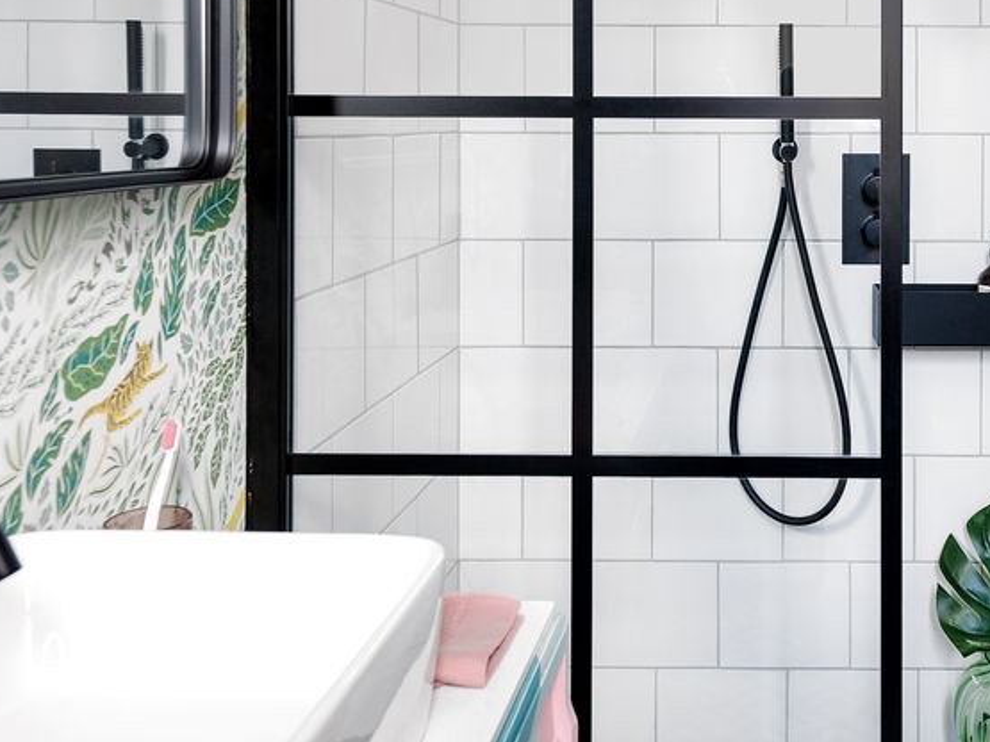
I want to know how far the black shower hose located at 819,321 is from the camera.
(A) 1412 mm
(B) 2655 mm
(B) 2655 mm
